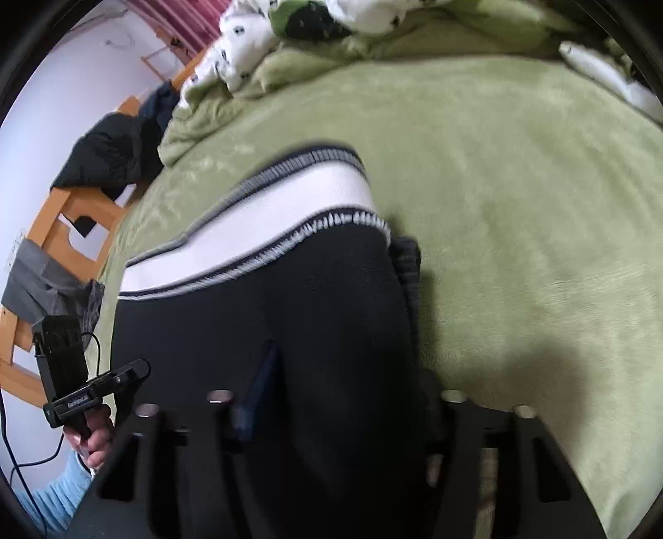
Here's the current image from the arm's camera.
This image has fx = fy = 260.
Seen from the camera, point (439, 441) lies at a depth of 63mm.
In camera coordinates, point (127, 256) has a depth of 513mm.
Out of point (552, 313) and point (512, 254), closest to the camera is point (552, 313).
